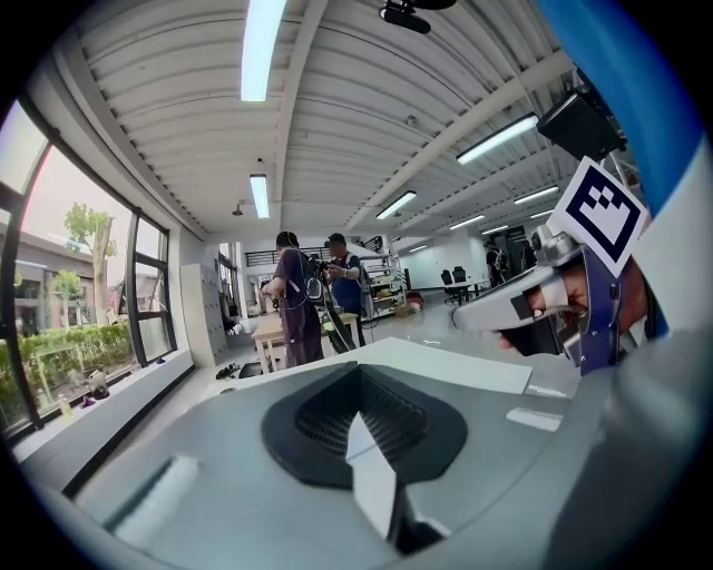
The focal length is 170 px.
Determine the additional camera distance of the point at (358, 200) over the point at (404, 199). Answer in m. Answer: 0.56
How much more distant from the viewpoint is the point at (326, 173) than the point at (310, 153)? Answer in m. Answer: 0.50
What's the distance from my viewpoint to the point at (482, 180)? Answer in m. Answer: 2.72
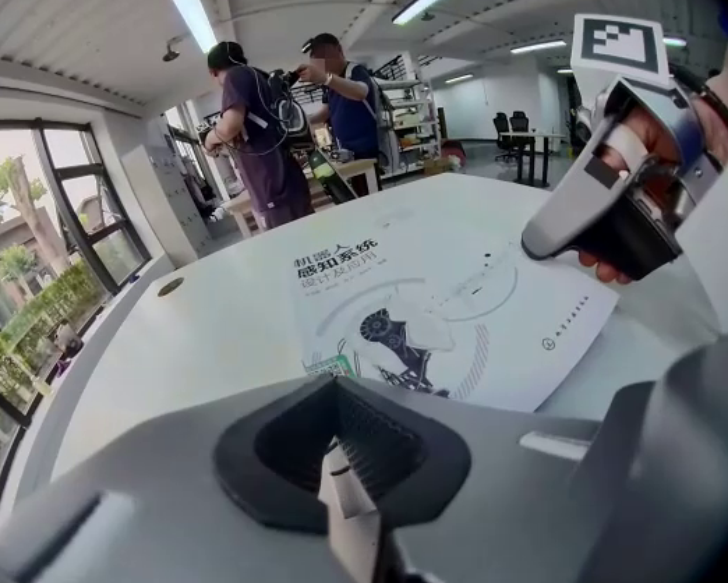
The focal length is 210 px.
How much more distant from the viewpoint is the point at (195, 180) than the point at (208, 147)? Answer in m. Answer: 2.33
What's the distance from my viewpoint to the point at (340, 353)? Answer in m. Answer: 0.14
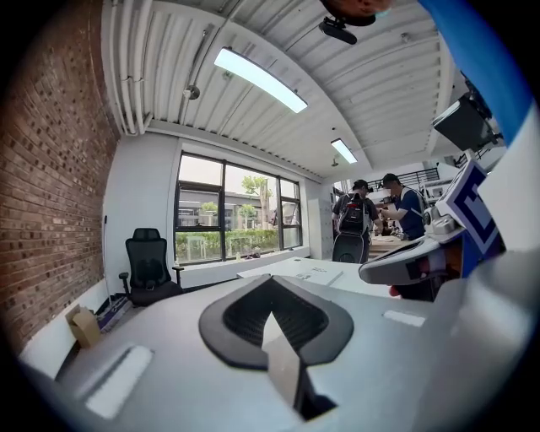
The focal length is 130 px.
How much more distant from the viewpoint is the point at (152, 189) than the point at (315, 277)? Answer in m. Answer: 0.95
What's the distance from my viewpoint to the point at (186, 189)? Answer in m. Answer: 2.12
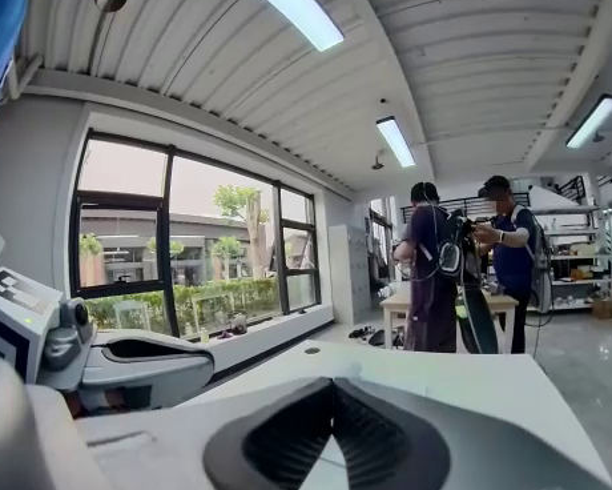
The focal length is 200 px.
How much more distant from the viewpoint is the point at (258, 219) than the point at (298, 364)? Answer in m. Answer: 2.51
What's the distance from my viewpoint to the point at (463, 143)? Answer in m. Answer: 2.46
